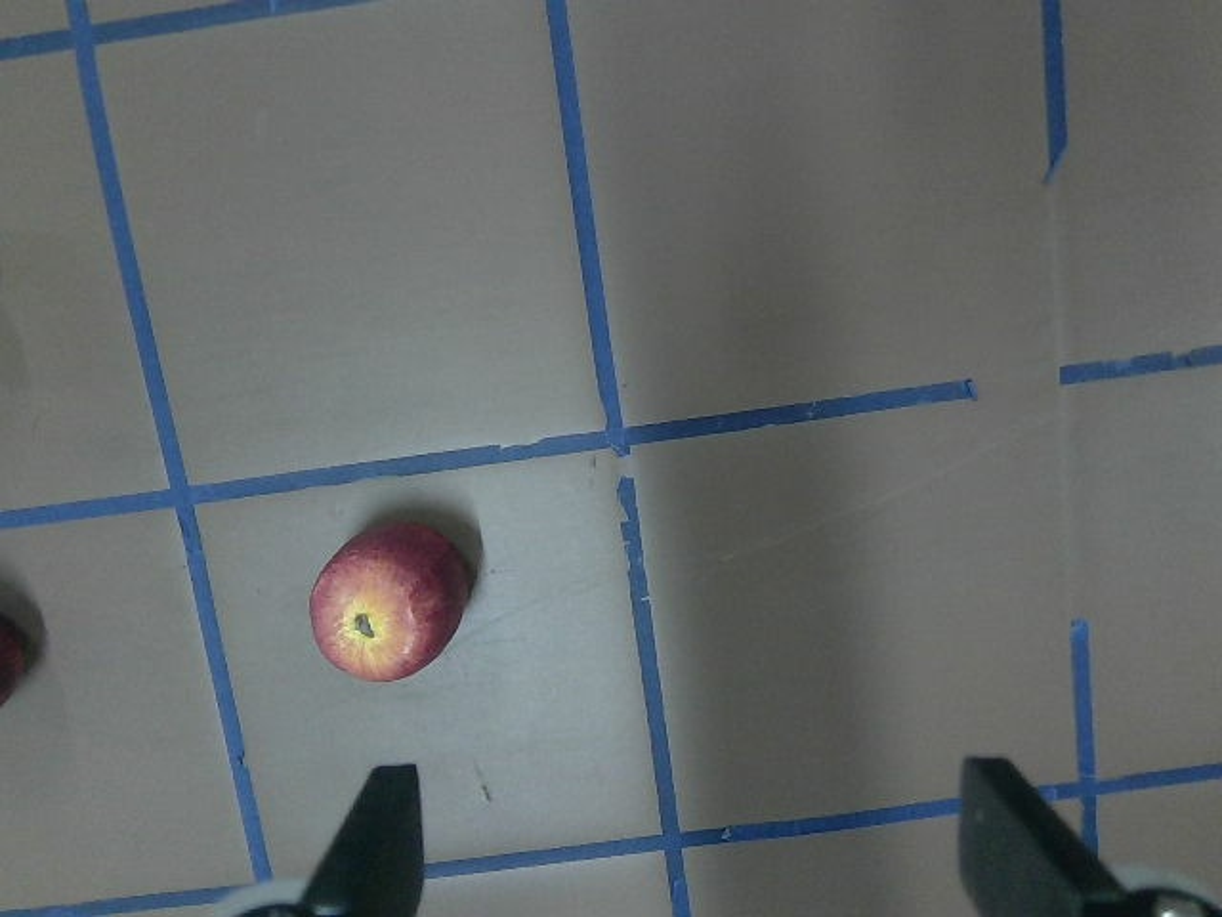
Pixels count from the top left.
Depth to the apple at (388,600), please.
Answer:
42.5 cm.
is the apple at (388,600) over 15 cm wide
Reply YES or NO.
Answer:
NO.
